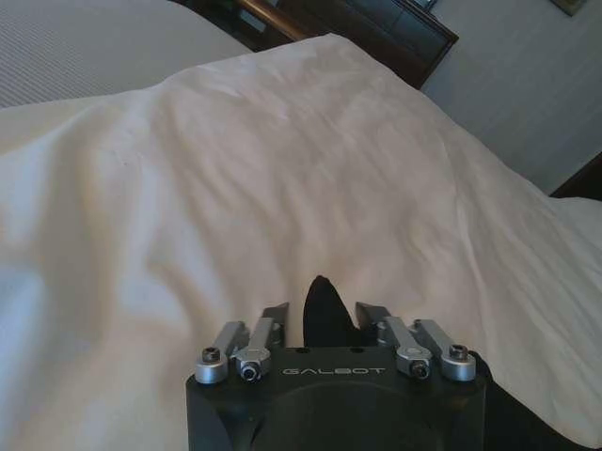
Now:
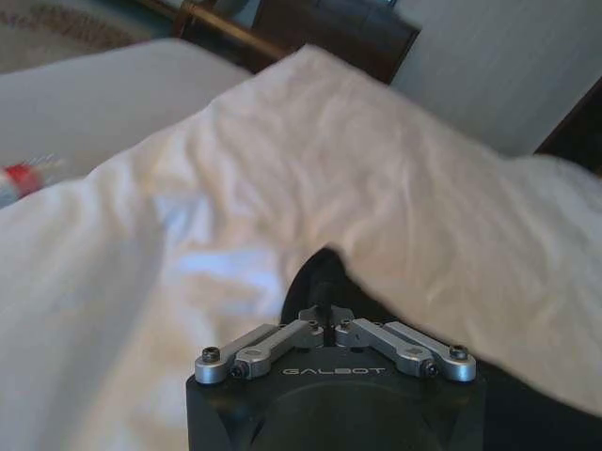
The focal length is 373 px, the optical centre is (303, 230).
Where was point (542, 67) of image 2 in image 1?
[581, 96]
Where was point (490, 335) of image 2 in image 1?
out of view
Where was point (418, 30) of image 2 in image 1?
[454, 38]
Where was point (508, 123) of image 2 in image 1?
[535, 152]
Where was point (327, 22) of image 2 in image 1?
[357, 16]
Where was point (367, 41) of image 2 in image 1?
[397, 44]
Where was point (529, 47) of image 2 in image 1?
[570, 73]
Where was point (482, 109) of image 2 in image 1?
[509, 133]
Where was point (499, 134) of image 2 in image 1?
[523, 163]
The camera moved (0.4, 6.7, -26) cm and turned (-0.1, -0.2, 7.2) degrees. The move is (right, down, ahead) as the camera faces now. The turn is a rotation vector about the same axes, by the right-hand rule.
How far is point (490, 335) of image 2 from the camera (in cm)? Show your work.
In image 1: out of view, so can't triangulate
Estimated depth ≈ 50.0 cm
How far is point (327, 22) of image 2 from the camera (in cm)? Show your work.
In image 1: (357, 16)
Lens distortion: small
Corrected for the turn = (357, 16) rotated by (0.1, 0.2, -7.2) degrees = (331, 10)
Disparity in y = 10 − 22 = -12 px
Pixels from centre = 10 − 230 = -220 px
Depth = (focal length × move down − pixels from centre × move ahead) / disparity = (373 × 6.7 − (-220) × (-26)) / (-12) = (2499.1 − 5720) / (-12) = -3220.9 / (-12) = 268.4 cm
